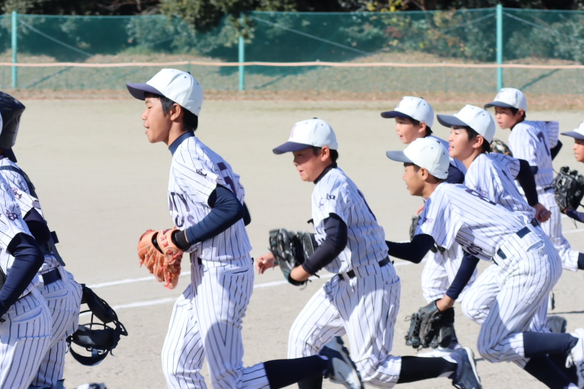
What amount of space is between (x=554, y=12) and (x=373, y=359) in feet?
129

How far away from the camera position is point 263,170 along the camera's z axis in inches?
1262

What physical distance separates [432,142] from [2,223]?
159 inches

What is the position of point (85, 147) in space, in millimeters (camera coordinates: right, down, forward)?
(-4137, -946, 37073)

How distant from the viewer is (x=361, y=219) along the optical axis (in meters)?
10.3

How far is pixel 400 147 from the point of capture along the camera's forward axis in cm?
3559

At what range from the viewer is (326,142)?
409 inches

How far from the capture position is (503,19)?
4886cm

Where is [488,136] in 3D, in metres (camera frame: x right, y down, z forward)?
(1.37, -0.41, 12.91)

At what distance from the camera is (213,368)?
30.9 ft

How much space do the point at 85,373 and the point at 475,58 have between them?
3688 centimetres

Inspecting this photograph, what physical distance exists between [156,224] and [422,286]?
9470 mm

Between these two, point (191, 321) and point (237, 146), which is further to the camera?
point (237, 146)

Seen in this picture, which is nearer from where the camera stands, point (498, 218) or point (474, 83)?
point (498, 218)

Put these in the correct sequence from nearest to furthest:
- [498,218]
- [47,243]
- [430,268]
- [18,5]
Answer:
[47,243] < [498,218] < [430,268] < [18,5]

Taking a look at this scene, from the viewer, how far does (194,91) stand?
971cm

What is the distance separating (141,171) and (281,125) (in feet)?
31.0

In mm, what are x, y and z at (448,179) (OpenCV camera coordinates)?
(1072, -100, 12779)

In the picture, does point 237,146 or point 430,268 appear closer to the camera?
point 430,268

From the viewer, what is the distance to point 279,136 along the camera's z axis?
3855 cm

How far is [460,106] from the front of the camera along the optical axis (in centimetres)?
4506

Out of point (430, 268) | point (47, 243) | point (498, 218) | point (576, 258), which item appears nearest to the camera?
point (47, 243)

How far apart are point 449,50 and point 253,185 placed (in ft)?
69.7
